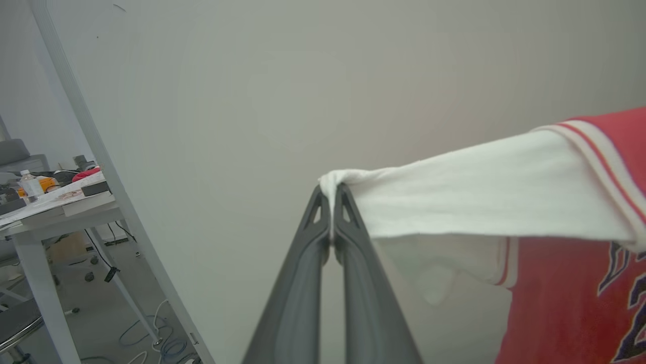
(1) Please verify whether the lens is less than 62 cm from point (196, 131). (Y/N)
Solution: Y.
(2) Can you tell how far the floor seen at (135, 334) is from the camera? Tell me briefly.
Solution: It's roughly 112.3 cm from the lens.
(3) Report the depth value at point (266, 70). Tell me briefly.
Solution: That's 34.3 cm.
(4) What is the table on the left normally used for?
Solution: It is used for working at and holding things.
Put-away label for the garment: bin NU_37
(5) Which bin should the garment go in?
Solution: Bin NU_37
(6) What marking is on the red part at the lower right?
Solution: Dark lettering with a pale outline
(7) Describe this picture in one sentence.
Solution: A gripper pinches the end of a white sleeve on a red and white garment in front of a plain pale surface, with a cluttered desk and cables in the background on the left.
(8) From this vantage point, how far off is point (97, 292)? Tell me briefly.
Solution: The depth is 153.0 cm.
